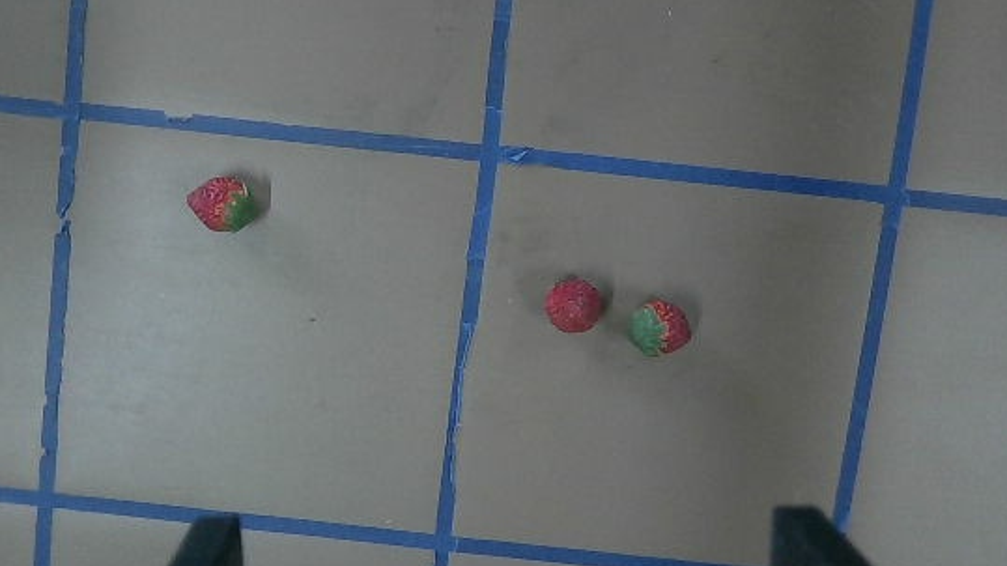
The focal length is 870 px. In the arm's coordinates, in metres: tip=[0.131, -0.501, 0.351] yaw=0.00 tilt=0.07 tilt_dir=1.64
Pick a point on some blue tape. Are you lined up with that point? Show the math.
Blue tape: at (154, 118)
Going straight down, the gripper lands at: (466, 296)
Offset right in the picture ~ -0.178 m
Offset up in the picture ~ 0.107 m
Picture right, in the arm's axes = (cos(yaw), sin(yaw)) = (cos(0.00), sin(0.00)) = (1.000, 0.000)
Picture up, in the arm's axes = (-sin(yaw), cos(yaw)) = (0.000, 1.000)
Move = offset right * picture right + offset up * picture up = -0.178 * (1.000, 0.000) + 0.107 * (0.000, 1.000) = (-0.178, 0.107) m
Goal = tip + move = (0.131, -0.501) + (-0.178, 0.107) = (-0.047, -0.394) m
Length of the move = sqrt((-0.178)**2 + 0.107**2) = 0.208 m
Lined up (within 0.02 m)? 0.208 >= 0.02, so no
